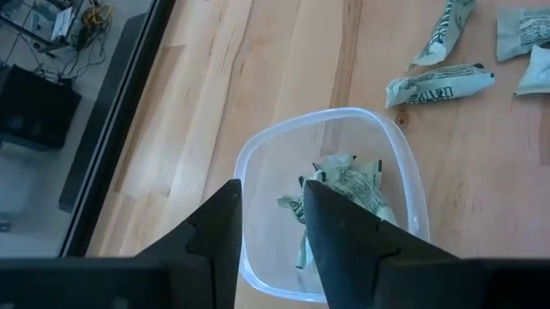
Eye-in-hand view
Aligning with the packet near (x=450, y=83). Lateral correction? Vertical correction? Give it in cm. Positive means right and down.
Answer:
+10, -3
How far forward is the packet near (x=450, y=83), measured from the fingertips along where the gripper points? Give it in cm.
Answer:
7
